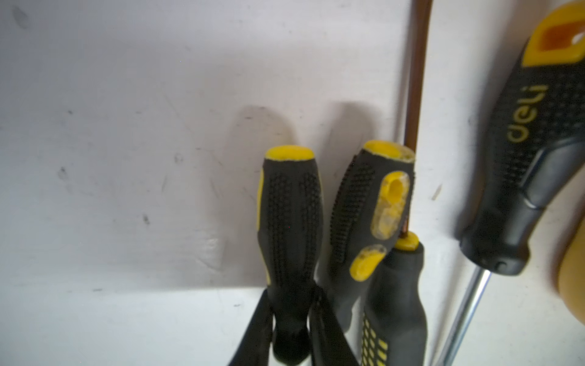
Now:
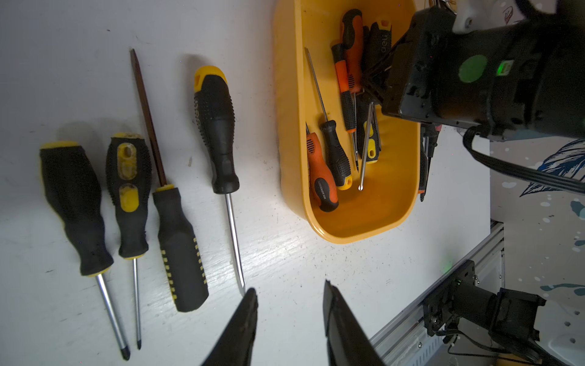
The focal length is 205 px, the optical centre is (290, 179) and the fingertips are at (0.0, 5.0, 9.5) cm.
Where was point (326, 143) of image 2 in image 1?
out of view
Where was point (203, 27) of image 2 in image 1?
out of view
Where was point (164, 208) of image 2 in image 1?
[401, 280]
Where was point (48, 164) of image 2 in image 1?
[272, 187]
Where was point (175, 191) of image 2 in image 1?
[419, 253]
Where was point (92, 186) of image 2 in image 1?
[317, 232]
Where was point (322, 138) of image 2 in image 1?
out of view
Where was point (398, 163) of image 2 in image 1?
out of view
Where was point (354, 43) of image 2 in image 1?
out of view
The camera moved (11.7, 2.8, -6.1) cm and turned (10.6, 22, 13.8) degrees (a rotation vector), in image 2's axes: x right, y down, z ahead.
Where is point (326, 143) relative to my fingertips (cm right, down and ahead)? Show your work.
Same point in image 1: out of view, so can't triangulate
Depth ≈ 24.0 cm
Right of the camera ≈ 4.2 cm
Down from the camera ≈ -3.9 cm
Offset = (right, down, depth) - fingertips = (4.2, -3.9, 24.0) - (0.0, 5.0, 9.5) = (4.2, -8.9, 14.5) cm
Between the fingers? no
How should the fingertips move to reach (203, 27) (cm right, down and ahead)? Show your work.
Same point in image 1: out of view, so can't triangulate
Depth ≈ 17.5 cm
Right of the camera ≈ -7.5 cm
Down from the camera ≈ -12.2 cm
Offset = (right, down, depth) - fingertips = (-7.5, -12.2, 17.5) - (0.0, 5.0, 9.5) = (-7.5, -17.2, 8.0) cm
Between the fingers? no
